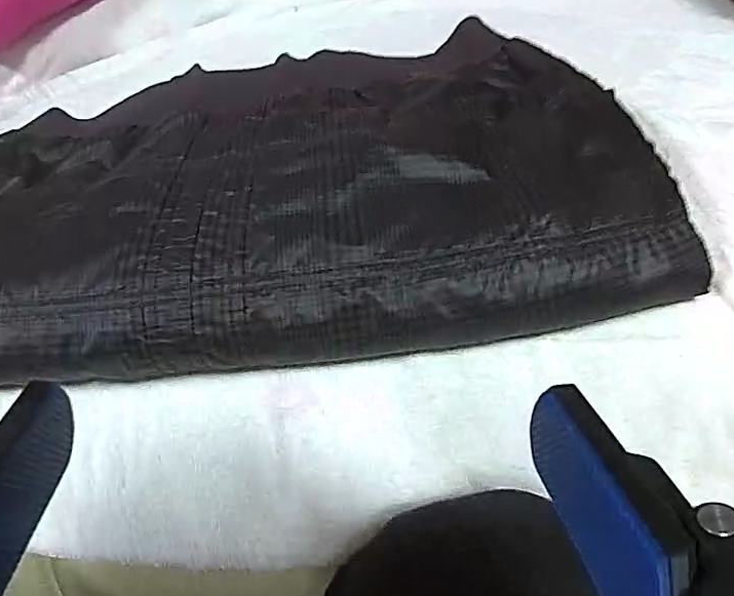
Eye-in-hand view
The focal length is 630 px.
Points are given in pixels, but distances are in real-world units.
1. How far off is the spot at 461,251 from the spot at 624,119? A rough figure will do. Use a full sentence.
From the spot at 624,119 to the spot at 461,251 it is 6 inches.
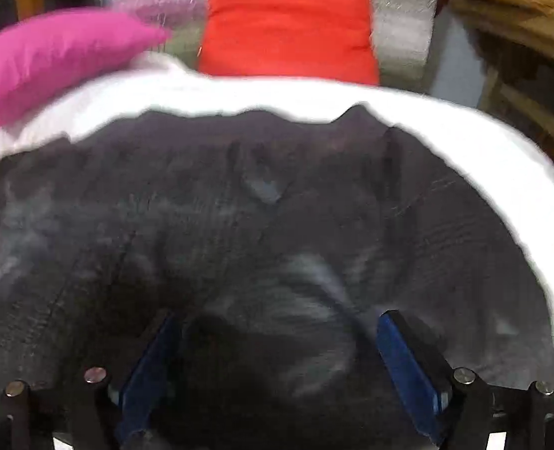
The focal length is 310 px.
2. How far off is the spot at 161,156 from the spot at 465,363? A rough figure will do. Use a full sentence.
From the spot at 465,363 to the spot at 161,156 it is 9 inches.
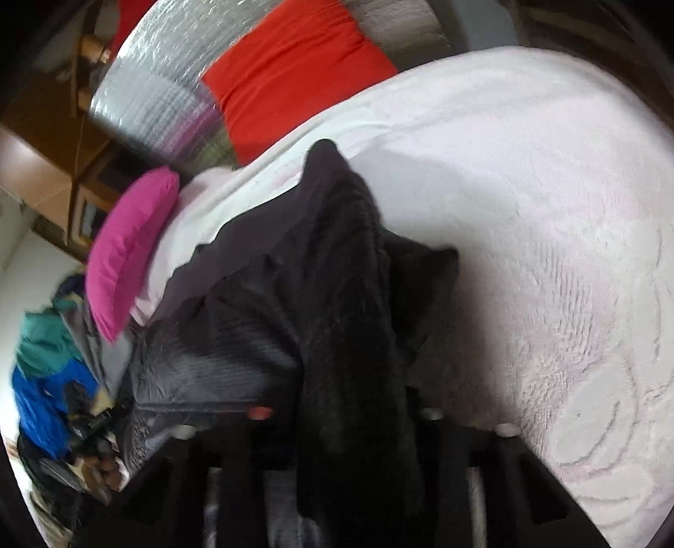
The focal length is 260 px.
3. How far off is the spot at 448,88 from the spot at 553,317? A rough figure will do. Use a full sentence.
From the spot at 553,317 to the spot at 448,88 it is 10 inches.
